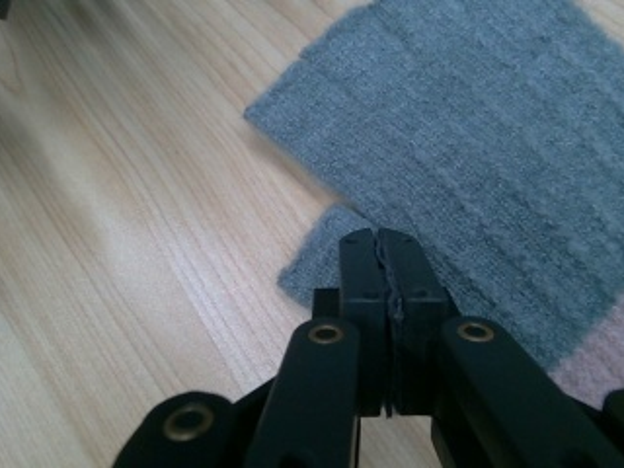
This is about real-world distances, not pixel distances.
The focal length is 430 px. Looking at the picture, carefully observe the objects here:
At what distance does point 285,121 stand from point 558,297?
0.276 ft

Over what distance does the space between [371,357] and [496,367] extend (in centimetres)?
2.2

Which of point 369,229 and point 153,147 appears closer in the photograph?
point 369,229

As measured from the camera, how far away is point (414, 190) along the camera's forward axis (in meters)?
0.109

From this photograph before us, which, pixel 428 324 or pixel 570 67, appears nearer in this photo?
pixel 428 324

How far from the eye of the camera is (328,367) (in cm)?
6.1

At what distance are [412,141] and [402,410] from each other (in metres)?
0.068

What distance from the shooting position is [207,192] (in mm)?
129

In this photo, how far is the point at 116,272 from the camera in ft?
0.425

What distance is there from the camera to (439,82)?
0.375 feet

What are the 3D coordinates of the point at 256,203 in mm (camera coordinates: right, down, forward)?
(-16, -9, 126)

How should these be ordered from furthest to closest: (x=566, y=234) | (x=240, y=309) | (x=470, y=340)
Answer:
(x=240, y=309) → (x=566, y=234) → (x=470, y=340)

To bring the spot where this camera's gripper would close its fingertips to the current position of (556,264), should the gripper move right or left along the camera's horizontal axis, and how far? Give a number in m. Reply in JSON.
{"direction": "right", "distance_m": 0.044}

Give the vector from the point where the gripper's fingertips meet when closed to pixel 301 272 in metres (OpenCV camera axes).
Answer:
(-0.019, 0.004, 0.003)

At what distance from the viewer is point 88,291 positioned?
0.426 ft

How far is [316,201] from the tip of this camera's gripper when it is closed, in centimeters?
2.4

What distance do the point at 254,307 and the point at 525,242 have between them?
74 millimetres

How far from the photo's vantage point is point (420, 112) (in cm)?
11.3

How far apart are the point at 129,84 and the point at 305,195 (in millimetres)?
71

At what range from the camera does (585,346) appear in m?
0.099

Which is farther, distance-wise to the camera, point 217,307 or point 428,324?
point 217,307

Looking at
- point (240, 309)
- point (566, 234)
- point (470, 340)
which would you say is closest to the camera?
point (470, 340)

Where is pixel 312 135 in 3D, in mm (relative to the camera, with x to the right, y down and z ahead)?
(0, -27, 117)

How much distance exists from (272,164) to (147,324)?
0.059 metres

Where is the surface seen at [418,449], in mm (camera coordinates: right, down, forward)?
(27, 55, 106)

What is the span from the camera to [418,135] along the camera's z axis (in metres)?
0.112

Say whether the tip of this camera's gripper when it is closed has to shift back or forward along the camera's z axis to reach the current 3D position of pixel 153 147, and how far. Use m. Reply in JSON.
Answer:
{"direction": "forward", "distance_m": 0.024}
